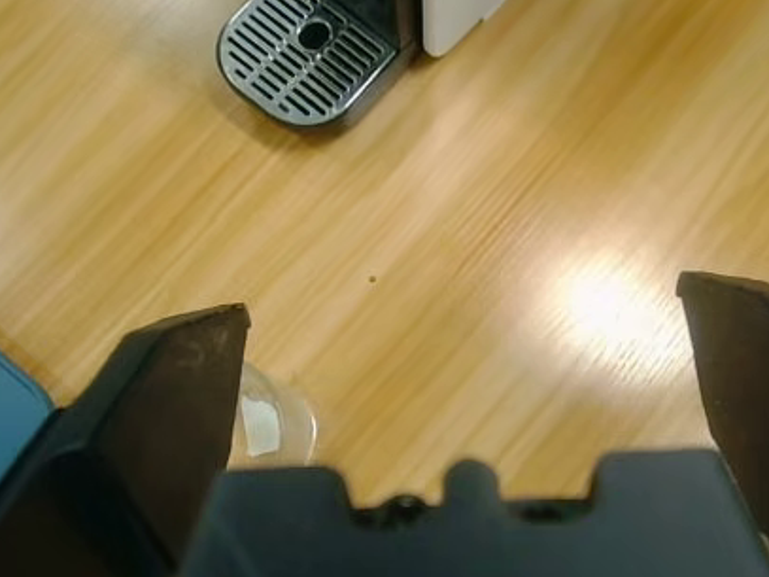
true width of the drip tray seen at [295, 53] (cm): 8
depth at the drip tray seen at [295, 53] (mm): 312
